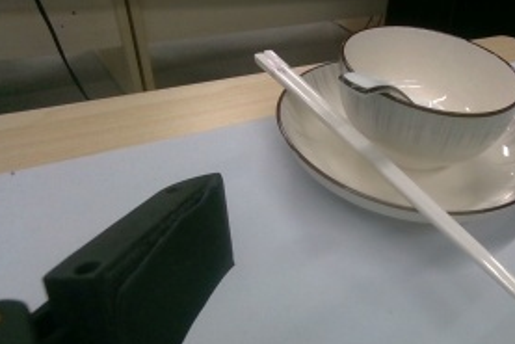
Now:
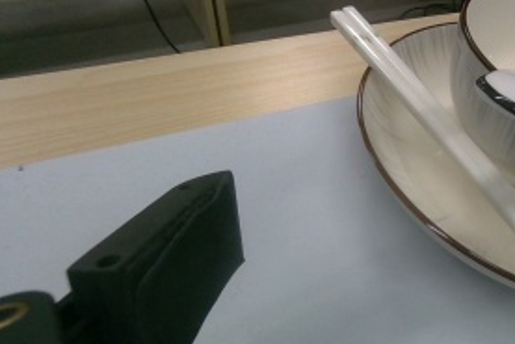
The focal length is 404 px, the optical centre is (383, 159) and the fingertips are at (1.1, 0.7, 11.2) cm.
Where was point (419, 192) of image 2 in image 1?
[328, 170]
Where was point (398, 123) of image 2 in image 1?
[308, 128]
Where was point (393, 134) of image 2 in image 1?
[305, 135]
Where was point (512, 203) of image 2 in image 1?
[380, 160]
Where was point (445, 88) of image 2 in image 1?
[338, 100]
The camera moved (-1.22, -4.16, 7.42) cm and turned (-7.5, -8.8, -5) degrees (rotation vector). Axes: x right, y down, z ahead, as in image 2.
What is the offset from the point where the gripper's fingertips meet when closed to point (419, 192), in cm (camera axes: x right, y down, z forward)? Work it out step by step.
In image 1: (328, 170)
Lens distortion: small
With the camera's turn undone = (328, 170) rotated by (7.5, 8.8, 5) degrees = (392, 115)
Disparity in y = 115 - 192 = -77 px
Pixels from centre = 115 - 159 = -44 px
Depth = (focal length × move down - pixels from centre × move ahead) / disparity = (404 × (-4.16) - (-44) × 7.42) / (-77) = (-1680.64 - (-326.48)) / (-77) = -1354.16 / (-77) = 17.6 cm
Right of the camera = (x - centre x) × depth / focal length = (419 - 383) × 17.6 / 404 = 1.6 cm
Down from the camera = (y - centre y) × depth / focal length = (192 - 159) × 17.6 / 404 = 1.4 cm
From the fingertips = (right, down, depth) - fingertips = (1.6, 1.4, 17.6) - (1.1, 0.7, 11.2) = (0.5, 0.7, 6.4) cm
Is that point where the fingertips would close? no
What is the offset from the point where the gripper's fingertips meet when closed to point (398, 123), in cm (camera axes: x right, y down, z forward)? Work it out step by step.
In image 1: (308, 128)
Lens distortion: small
With the camera's turn undone = (308, 128) rotated by (7.5, 8.8, 5) degrees = (375, 71)
Disparity in y = 71 - 123 = -52 px
Pixels from centre = 71 - 159 = -88 px
Depth = (focal length × move down - pixels from centre × move ahead) / disparity = (404 × (-4.16) - (-88) × 7.42) / (-52) = (-1680.64 - (-652.96)) / (-52) = -1027.68 / (-52) = 19.8 cm
Right of the camera = (x - centre x) × depth / focal length = (398 - 383) × 19.8 / 404 = 0.7 cm
Down from the camera = (y - centre y) × depth / focal length = (123 - 159) × 19.8 / 404 = -1.8 cm
From the fingertips = (right, down, depth) - fingertips = (0.7, -1.8, 19.8) - (1.1, 0.7, 11.2) = (-0.4, -2.5, 8.6) cm
Is that point where the fingertips would close? no
